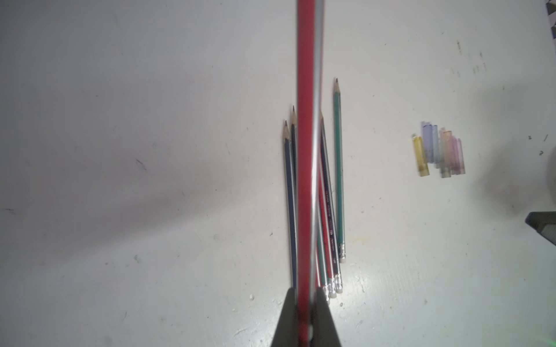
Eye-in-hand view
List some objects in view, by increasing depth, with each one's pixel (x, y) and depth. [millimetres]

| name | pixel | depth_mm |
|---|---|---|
| green pencil | [321, 267] | 202 |
| green pencil | [340, 226] | 212 |
| blue translucent plastic tube | [427, 131] | 267 |

